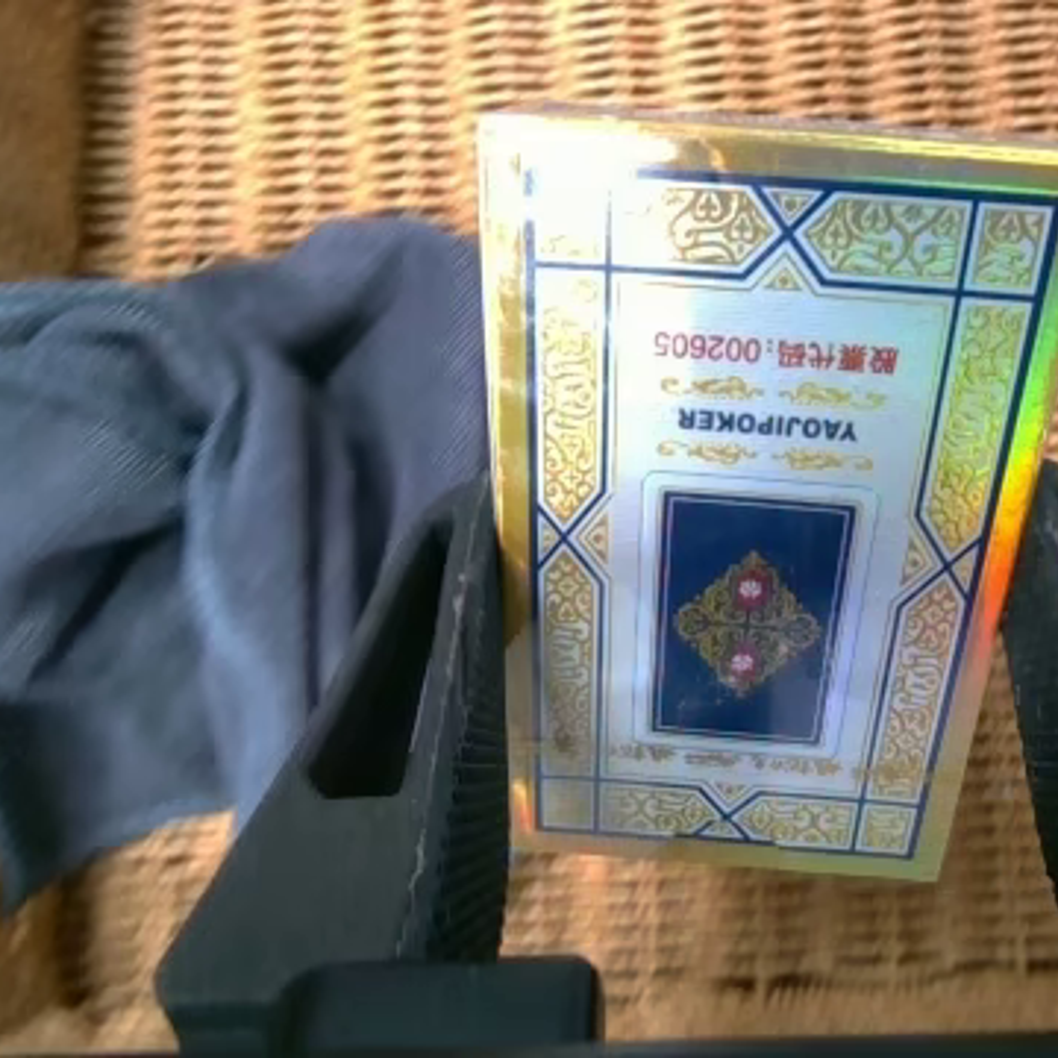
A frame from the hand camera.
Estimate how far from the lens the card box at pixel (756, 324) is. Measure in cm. 9.3 centimetres
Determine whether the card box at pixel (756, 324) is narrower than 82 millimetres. Yes
